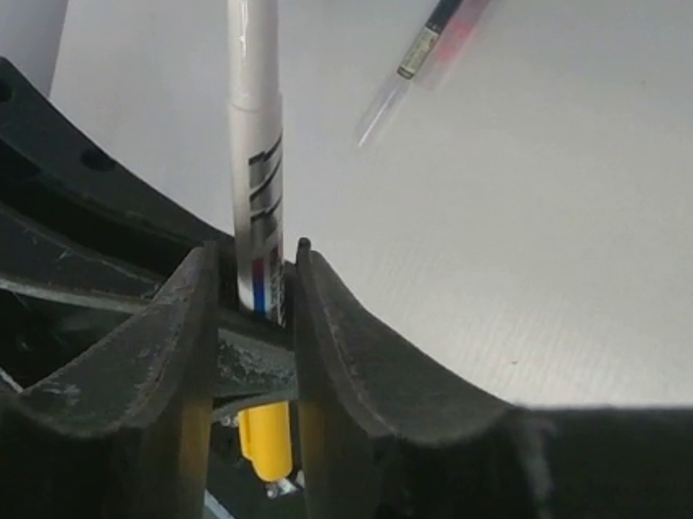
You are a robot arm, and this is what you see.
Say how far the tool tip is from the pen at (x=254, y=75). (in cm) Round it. Estimated at 5 centimetres.
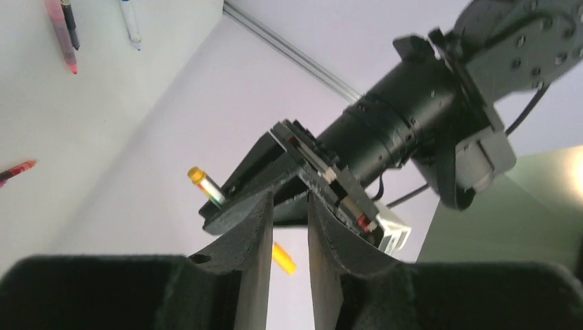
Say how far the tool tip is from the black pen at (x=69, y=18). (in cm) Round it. Estimated at 37 centimetres.
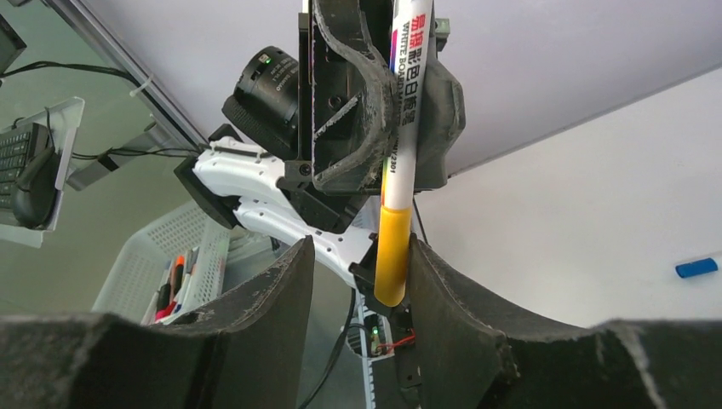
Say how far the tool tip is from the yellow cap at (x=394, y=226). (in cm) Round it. Estimated at 3 centimetres.
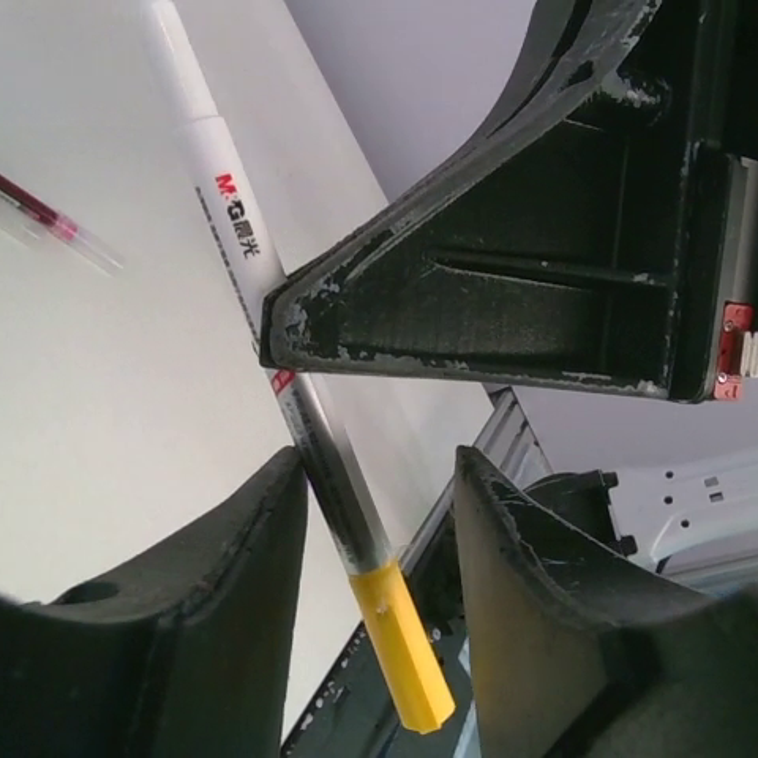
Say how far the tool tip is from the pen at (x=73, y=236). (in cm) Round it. Estimated at 29 centimetres.
